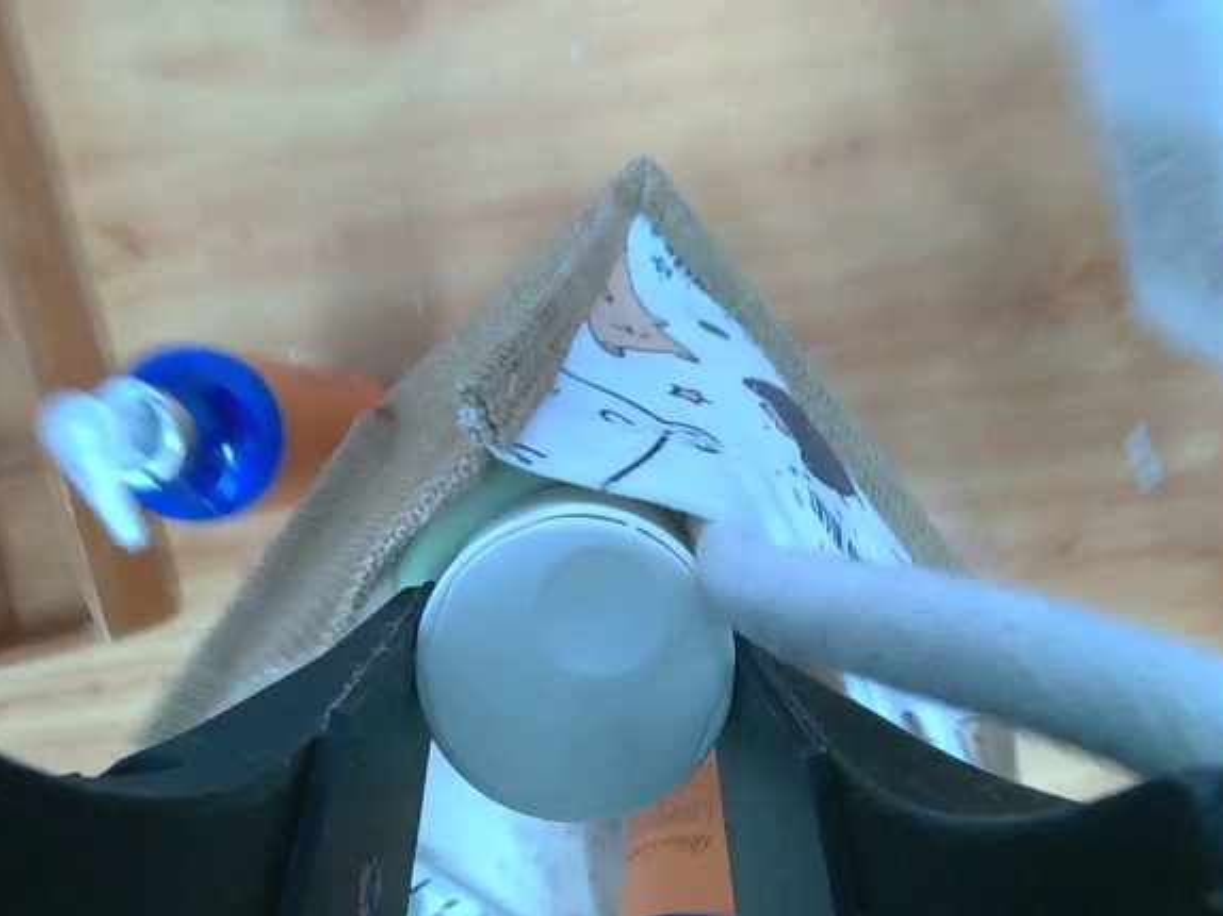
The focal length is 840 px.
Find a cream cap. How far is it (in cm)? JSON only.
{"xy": [576, 640], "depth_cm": 12.5}
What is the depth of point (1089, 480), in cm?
35.7
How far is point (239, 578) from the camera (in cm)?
40.4
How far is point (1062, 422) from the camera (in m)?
0.355
